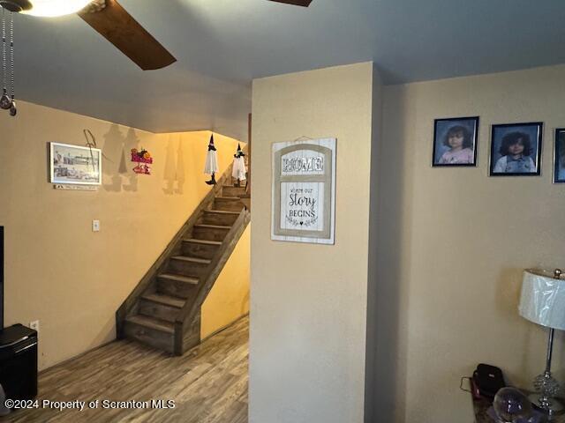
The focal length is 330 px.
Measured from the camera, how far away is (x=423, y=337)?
1877 millimetres

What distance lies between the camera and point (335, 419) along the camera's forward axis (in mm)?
1734

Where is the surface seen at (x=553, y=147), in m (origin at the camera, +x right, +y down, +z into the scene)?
(1.33, -0.31, 1.61)

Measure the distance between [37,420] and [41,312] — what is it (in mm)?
836

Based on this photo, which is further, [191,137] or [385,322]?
[191,137]

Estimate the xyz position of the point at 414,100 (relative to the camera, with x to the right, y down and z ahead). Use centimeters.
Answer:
(76, -64, 189)

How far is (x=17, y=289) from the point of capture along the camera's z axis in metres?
2.52

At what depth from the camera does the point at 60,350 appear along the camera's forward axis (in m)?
2.84

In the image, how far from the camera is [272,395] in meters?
1.90

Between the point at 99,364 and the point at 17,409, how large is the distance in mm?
659

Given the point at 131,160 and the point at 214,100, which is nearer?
the point at 214,100

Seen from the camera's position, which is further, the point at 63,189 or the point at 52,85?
the point at 63,189

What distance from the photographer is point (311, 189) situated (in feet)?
5.75

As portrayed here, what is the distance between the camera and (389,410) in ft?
6.40

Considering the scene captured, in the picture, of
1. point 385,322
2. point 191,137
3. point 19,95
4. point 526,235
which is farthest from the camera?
point 191,137

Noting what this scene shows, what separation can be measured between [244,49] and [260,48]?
8 cm

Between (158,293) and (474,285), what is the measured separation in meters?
3.13

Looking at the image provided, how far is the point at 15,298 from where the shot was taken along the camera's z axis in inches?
99.0

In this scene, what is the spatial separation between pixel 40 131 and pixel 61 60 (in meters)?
1.26

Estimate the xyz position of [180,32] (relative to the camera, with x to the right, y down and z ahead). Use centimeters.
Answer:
(-41, -73, 133)

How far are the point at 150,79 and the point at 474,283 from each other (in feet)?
7.00

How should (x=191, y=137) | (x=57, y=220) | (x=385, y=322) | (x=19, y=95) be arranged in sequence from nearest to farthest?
(x=385, y=322) → (x=19, y=95) → (x=57, y=220) → (x=191, y=137)

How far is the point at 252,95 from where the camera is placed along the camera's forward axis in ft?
6.20
